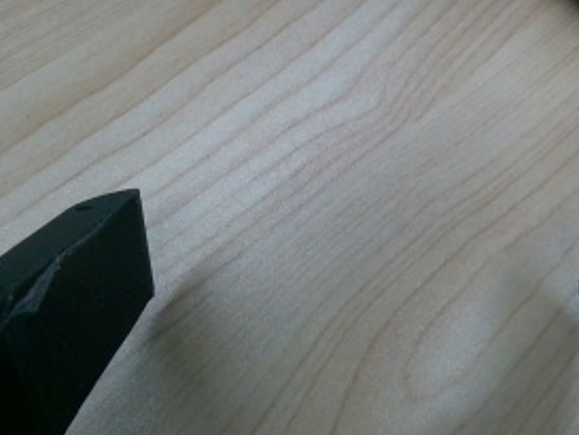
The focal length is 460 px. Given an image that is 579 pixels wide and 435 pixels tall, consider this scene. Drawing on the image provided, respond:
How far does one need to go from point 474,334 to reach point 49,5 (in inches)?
6.73

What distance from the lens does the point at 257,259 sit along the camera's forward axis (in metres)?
0.12

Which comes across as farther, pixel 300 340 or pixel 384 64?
pixel 384 64

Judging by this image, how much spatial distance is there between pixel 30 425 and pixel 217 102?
0.325ft

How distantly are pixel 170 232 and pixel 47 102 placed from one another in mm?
61

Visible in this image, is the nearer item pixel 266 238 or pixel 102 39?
pixel 266 238

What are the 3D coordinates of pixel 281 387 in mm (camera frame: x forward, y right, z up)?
(106, -2, -38)

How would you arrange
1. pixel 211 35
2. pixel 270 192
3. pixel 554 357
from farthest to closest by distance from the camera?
1. pixel 211 35
2. pixel 270 192
3. pixel 554 357

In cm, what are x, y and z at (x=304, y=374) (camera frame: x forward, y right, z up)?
(10.6, 0.4, -3.6)

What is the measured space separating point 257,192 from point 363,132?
0.04 metres

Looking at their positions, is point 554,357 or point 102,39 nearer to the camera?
point 554,357

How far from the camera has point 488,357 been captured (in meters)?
0.10

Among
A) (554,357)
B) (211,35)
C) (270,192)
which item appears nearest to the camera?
(554,357)

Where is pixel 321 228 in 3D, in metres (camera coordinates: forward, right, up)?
(0.121, 0.009, -0.003)

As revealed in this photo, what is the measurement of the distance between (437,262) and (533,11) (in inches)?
3.87

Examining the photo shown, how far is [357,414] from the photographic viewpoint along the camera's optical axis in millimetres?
102

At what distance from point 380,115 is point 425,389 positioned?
7.6cm

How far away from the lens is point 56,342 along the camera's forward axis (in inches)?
2.63

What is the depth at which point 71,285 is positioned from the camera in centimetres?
7.0

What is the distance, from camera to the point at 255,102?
0.14 metres

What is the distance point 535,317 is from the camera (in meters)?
0.11

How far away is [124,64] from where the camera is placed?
0.15 meters

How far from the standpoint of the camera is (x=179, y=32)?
154mm
